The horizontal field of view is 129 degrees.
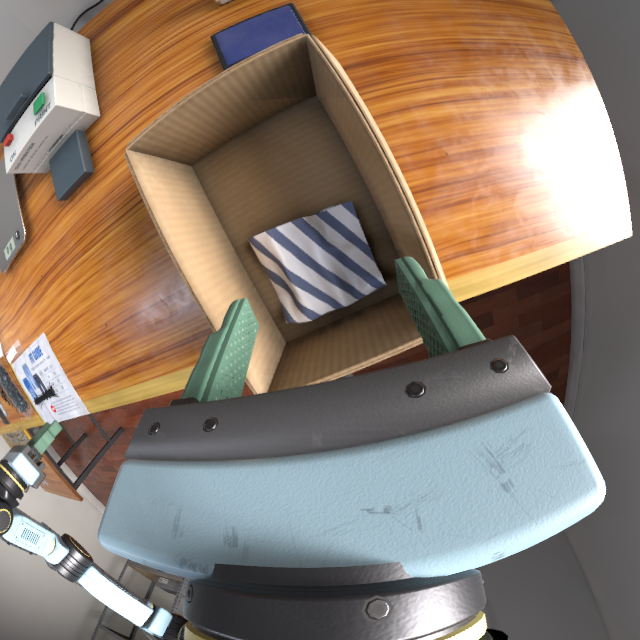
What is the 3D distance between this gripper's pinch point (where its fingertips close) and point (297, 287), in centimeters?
14.1

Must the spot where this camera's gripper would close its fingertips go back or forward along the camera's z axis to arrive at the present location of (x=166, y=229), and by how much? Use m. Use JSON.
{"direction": "forward", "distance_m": 0.038}

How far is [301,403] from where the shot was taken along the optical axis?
64 millimetres

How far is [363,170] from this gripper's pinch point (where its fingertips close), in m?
0.162

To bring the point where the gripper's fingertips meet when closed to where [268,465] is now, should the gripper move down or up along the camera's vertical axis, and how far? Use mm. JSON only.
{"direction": "down", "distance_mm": 44}

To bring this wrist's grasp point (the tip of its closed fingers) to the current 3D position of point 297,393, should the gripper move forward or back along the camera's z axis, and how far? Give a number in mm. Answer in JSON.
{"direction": "back", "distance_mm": 85}

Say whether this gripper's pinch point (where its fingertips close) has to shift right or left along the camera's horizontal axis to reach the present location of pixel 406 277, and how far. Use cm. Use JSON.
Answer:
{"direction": "right", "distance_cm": 3.7}

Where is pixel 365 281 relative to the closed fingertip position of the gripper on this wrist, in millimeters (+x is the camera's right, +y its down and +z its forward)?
(46, -26, 140)

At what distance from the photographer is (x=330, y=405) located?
61 mm

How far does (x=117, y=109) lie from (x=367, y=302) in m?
0.438

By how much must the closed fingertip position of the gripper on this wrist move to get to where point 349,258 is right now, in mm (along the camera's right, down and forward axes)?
(29, -50, 137)

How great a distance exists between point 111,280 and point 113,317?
5.8 centimetres

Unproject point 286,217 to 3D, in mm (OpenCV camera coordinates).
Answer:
(-36, -110, 290)

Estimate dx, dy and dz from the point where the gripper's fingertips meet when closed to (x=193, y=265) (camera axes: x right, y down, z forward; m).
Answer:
(-0.104, -0.030, 0.059)

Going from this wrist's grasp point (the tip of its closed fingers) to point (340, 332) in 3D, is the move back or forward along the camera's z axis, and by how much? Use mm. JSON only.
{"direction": "forward", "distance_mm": 136}

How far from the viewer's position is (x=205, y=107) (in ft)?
0.564

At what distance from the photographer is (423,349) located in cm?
115.5

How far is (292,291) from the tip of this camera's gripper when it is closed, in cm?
15.4

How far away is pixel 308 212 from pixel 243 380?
0.712 ft

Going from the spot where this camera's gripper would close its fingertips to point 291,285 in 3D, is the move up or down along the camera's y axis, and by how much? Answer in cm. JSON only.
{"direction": "up", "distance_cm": 2.1}
